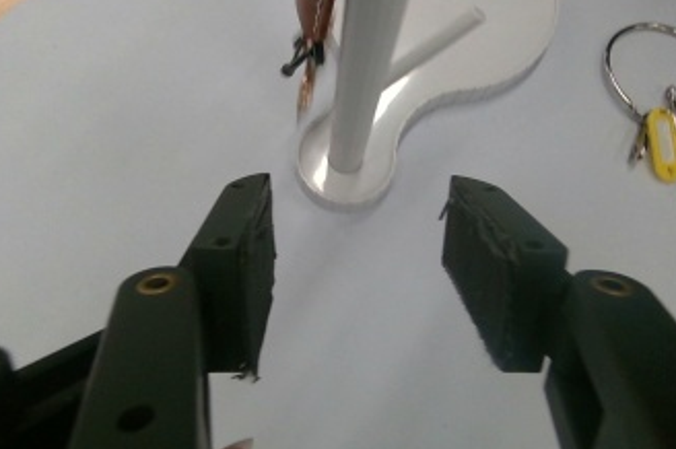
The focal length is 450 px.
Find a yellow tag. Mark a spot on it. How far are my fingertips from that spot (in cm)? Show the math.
Where the fingertips would meet: at (351, 199), depth ~ 10.8 cm
Yellow tag: at (664, 134), depth ~ 28.1 cm
Ahead = object depth - fingertip depth = 28.1 - 10.8 = 17.3 cm
Right of the fingertips ~ 20.6 cm
Down from the fingertips ~ -4.9 cm
Distance = sqrt(ahead**2 + right**2 + down**2) = sqrt(17.3**2 + 20.6**2 + (-4.9)**2) = 27.3 cm
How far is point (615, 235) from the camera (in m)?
0.270
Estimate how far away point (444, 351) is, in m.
0.245
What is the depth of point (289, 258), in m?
0.254
